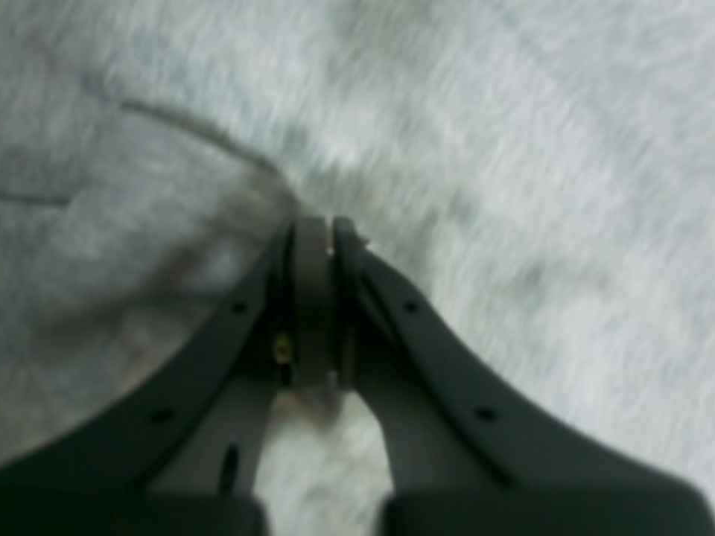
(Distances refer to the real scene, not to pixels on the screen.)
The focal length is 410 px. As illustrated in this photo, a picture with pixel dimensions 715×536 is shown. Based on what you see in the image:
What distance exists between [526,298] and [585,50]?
0.093 meters

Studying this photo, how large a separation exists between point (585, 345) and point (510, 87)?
0.331 feet

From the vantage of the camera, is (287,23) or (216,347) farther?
(287,23)

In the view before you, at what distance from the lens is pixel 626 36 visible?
0.159 m

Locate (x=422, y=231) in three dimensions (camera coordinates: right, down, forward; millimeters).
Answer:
(23, -13, 148)

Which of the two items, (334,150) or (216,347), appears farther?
(334,150)

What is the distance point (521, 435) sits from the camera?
5.6 cm

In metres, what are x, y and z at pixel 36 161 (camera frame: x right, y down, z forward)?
(-0.100, -0.033, 0.120)

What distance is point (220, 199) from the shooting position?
0.130 m

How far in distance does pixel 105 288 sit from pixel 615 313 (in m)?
0.185

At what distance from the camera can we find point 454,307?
153 mm

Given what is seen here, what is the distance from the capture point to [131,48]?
123 mm

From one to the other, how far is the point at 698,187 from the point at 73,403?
0.242 m

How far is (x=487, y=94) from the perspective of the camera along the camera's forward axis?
5.87 inches

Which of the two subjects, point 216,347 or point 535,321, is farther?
point 535,321

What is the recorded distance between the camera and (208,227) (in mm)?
129

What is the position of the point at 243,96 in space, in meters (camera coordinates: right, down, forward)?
(-0.037, -0.056, 0.131)

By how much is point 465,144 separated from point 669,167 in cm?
8.3

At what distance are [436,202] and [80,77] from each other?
12.3 cm

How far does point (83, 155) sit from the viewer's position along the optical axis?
122mm

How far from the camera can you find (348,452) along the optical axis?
142mm
